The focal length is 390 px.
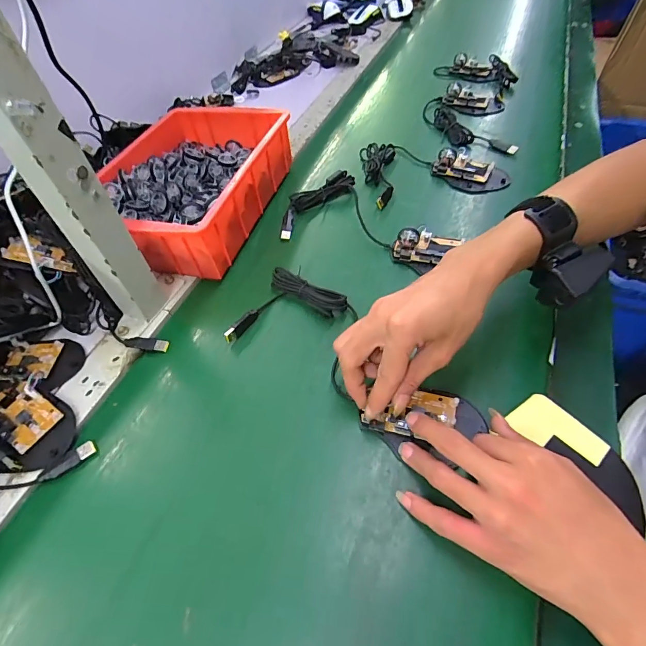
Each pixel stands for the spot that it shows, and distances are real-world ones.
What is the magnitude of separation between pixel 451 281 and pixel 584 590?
8.20 inches

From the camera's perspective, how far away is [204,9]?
1194mm

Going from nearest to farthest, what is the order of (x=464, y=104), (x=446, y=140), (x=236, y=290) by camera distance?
1. (x=236, y=290)
2. (x=446, y=140)
3. (x=464, y=104)

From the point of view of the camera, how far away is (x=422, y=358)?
1.039 ft

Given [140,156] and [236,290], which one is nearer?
[236,290]

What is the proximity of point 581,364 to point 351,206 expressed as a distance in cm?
34.6

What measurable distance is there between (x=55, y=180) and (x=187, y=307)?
0.19 metres

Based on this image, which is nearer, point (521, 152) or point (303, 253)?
point (303, 253)

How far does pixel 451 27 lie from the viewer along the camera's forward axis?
119.3cm

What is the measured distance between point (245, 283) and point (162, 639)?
33.9cm

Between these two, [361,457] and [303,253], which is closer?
[361,457]

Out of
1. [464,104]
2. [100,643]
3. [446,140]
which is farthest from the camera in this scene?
[464,104]

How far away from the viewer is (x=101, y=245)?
0.36 m

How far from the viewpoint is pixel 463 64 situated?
787 millimetres

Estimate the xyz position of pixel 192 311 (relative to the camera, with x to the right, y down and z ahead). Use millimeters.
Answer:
(-155, -14, 466)

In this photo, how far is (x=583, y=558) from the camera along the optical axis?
0.22m

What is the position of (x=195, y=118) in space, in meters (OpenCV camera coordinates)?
(-0.201, -0.323, 0.620)

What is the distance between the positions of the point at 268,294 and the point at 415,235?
0.19 meters

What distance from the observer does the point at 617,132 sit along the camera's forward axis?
75.4 centimetres

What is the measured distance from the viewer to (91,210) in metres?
0.34

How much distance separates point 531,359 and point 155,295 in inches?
16.37

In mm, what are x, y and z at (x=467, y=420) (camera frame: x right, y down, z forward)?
(126, 85, 342)

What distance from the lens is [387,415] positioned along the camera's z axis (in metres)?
0.34
